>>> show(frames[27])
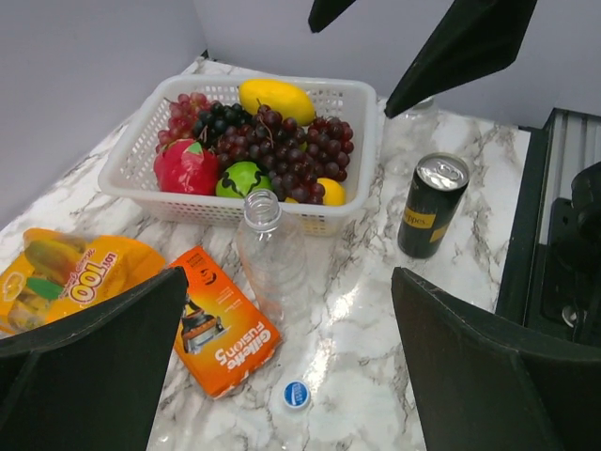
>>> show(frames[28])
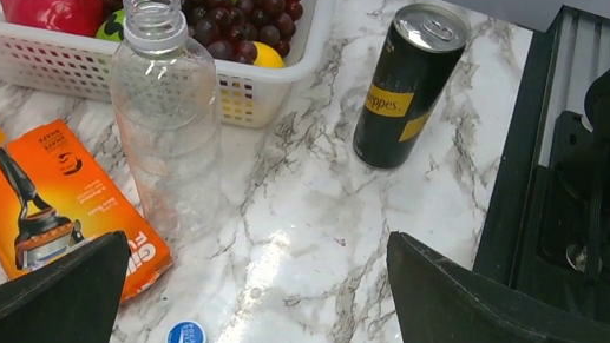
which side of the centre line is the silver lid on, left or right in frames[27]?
right
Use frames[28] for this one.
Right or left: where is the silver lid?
right
